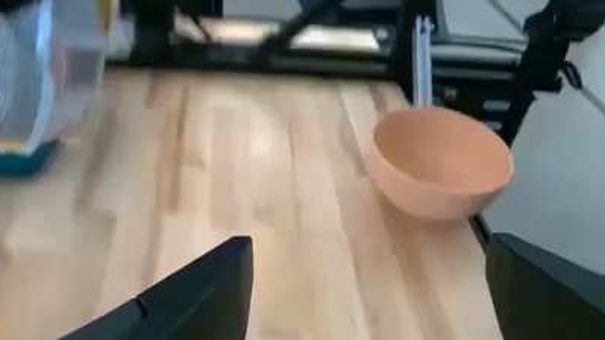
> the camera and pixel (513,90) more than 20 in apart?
yes
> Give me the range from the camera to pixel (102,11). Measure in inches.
Close to 12.5 in.
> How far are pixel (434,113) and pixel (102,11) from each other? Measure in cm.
My estimate is 36.7 cm.
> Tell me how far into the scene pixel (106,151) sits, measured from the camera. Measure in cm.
It's 55.5 cm away.
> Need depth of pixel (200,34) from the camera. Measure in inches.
Around 29.8 in.
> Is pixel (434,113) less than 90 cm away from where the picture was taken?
yes
